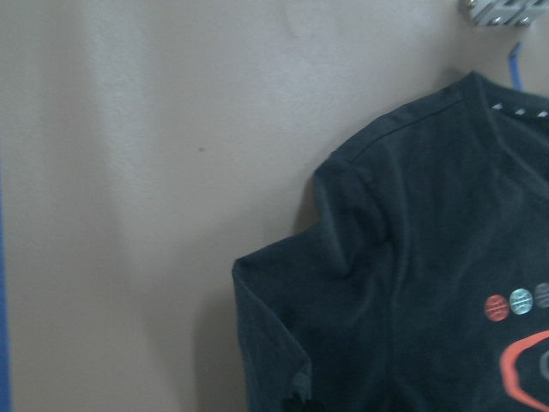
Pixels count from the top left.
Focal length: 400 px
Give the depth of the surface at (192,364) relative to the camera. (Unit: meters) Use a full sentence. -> The estimated depth of the surface at (192,364) from the camera is 0.23 m.
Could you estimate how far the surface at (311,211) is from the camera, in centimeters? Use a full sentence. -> From where the picture was taken, the surface at (311,211) is about 28 cm away.
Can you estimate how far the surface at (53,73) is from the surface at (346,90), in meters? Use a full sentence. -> Measured in 3D, the distance from the surface at (346,90) to the surface at (53,73) is 0.20 m.
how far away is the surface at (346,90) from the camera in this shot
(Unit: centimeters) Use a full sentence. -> The estimated depth of the surface at (346,90) from the camera is 30 cm.
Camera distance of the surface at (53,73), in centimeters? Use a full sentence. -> The surface at (53,73) appears at a camera distance of 25 cm.
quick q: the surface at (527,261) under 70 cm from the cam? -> Yes
